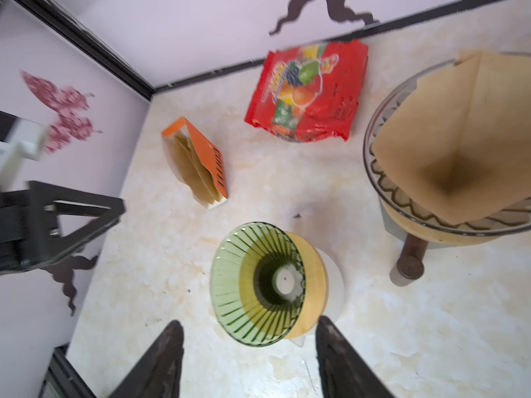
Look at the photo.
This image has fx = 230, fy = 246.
how far do the fingers have to go forward to get to the orange filter box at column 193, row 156
(in cm) Roughly is fine. Format: JSON
=> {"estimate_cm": 33}
Camera view: the orange filter box left or right of the gripper? Format: JSON
=> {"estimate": "left"}
